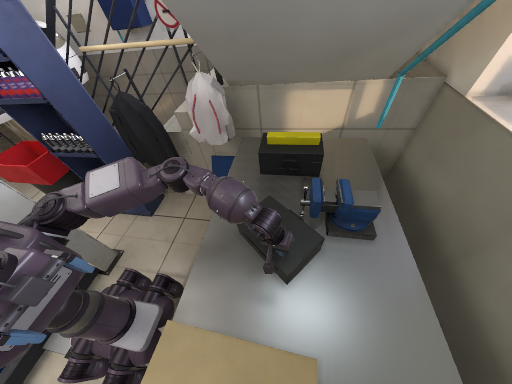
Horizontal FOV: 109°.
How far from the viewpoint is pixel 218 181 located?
536 mm

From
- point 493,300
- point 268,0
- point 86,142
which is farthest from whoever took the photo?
point 86,142

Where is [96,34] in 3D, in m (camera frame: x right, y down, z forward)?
(-2.209, -2.181, 2.533)

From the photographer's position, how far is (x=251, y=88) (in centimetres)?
121.6

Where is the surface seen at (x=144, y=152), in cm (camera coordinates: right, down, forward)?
(-100.0, -35.4, 164.1)

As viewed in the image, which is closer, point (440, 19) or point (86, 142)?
point (440, 19)

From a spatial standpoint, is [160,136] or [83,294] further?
[160,136]

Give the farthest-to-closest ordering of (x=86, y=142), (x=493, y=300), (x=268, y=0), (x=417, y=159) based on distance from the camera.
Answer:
(x=86, y=142), (x=417, y=159), (x=493, y=300), (x=268, y=0)

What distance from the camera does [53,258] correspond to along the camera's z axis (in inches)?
11.35

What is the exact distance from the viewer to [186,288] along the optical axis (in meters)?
0.716

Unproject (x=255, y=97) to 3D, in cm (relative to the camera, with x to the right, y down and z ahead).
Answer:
(-0.3, -64.8, 125.5)

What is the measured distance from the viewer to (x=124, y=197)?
0.566 meters

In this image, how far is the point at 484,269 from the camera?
2.460ft

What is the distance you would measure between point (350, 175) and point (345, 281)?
58.3 centimetres

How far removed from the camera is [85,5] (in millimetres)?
2312

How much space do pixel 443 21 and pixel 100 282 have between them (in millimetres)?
2680

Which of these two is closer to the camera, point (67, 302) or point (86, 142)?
point (67, 302)

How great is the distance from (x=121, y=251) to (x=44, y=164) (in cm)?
99.3

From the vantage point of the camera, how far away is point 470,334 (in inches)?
31.05

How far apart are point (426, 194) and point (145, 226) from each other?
2.437m

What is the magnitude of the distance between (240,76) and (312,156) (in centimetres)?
64.8

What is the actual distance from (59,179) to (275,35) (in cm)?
230.2

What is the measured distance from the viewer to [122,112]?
1.340 metres
